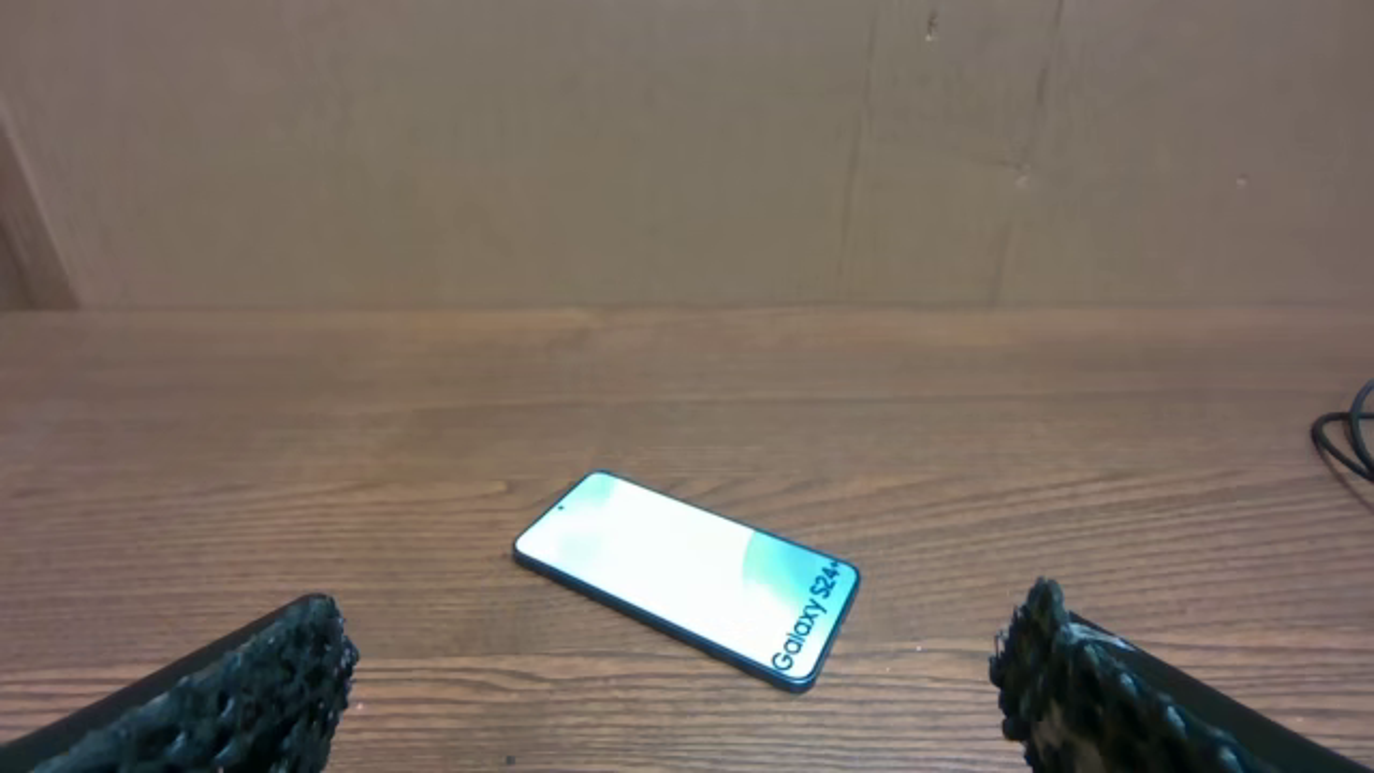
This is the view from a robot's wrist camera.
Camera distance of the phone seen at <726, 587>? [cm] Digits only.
32.1
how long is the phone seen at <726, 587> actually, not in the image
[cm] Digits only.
15.6
